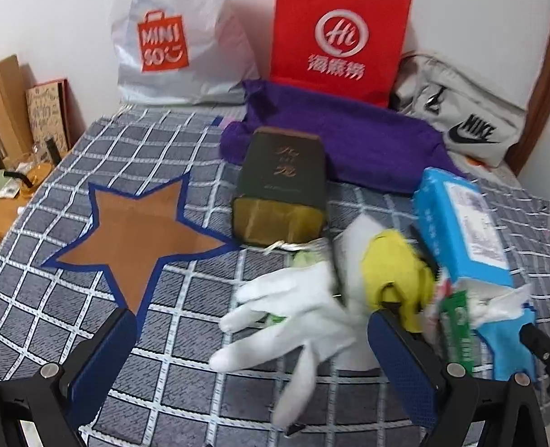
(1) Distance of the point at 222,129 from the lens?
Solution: About 0.398 m from the camera.
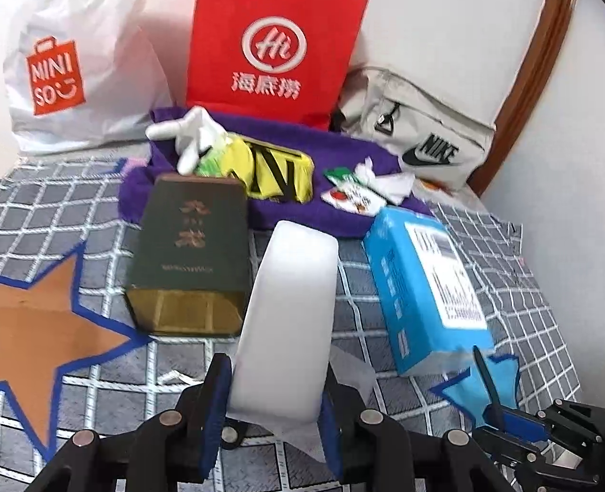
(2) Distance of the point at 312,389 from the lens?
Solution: About 0.088 m from the camera.
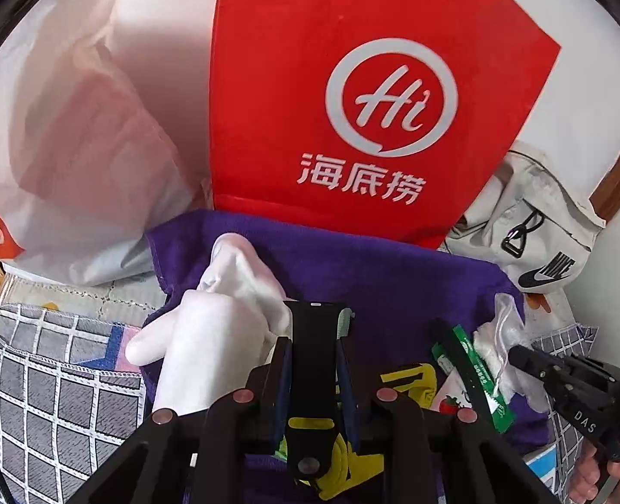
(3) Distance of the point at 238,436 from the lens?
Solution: About 0.059 m from the camera.
